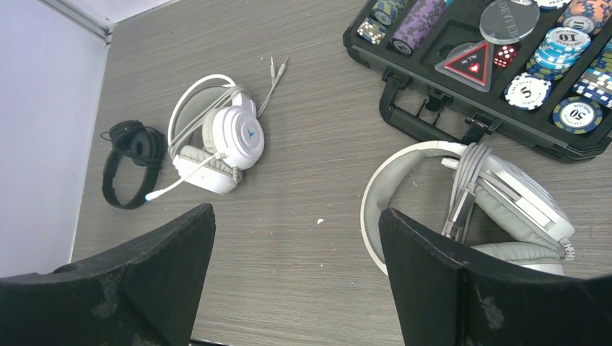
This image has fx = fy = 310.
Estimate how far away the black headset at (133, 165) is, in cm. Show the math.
True span ≈ 17.1 cm
Edge pixels: (132, 120), (134, 208)
Span in pixels = √((134 - 132)² + (208 - 120)²) = 88 px
Depth = focal length × true span / span in pixels = 310 × 17.1 / 88 = 60.2 cm
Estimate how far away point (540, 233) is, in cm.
27.9
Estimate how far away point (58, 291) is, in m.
0.054
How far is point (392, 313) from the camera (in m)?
0.396
